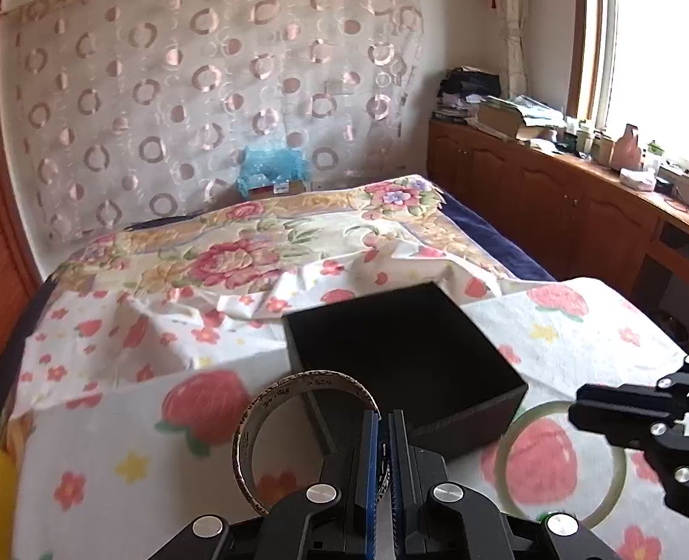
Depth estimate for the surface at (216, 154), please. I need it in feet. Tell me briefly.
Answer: Depth: 6.1 feet.
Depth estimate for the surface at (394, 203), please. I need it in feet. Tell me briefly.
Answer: Depth: 4.4 feet.
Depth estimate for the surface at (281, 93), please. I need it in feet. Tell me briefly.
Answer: Depth: 5.9 feet.
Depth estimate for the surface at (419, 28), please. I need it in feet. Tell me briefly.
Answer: Depth: 5.8 feet.
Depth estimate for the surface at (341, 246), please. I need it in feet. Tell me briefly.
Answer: Depth: 3.6 feet.
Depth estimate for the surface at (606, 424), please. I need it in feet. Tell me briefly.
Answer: Depth: 0.4 feet.
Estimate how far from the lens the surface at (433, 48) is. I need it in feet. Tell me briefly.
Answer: 6.2 feet from the camera.
